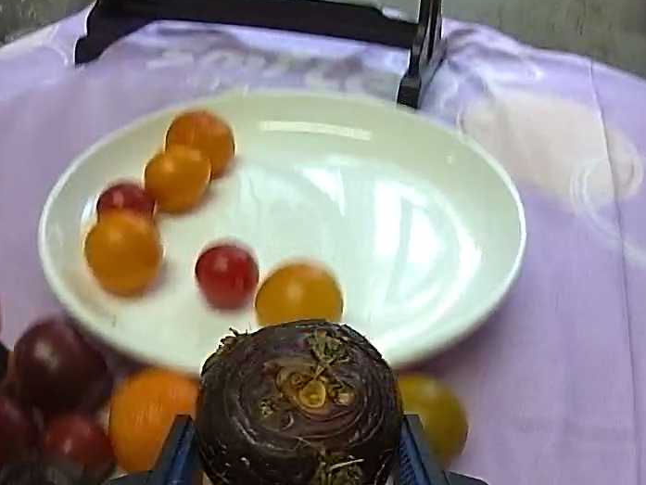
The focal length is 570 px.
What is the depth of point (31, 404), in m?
0.209
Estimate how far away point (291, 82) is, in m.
0.464
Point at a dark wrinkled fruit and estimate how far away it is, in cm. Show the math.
Location: (297, 426)
Edges: (197, 407), (399, 437)
Span in the image = √((399 - 197)² + (437 - 407)²) = 204 px
Real span ≈ 4.1 cm
Depth = focal length · real span / span in the image = 570 · 4.1 / 204 = 11.5 cm
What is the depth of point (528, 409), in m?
0.234
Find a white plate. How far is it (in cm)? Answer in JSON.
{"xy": [365, 187], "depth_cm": 34.2}
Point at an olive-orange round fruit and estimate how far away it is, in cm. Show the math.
Location: (180, 171)
Edges: (162, 151), (196, 204)
Span in the image = √((196 - 162)² + (204 - 151)²) = 63 px
Real span ≈ 3.6 cm
Depth = focal length · real span / span in the image = 570 · 3.6 / 63 = 32.6 cm
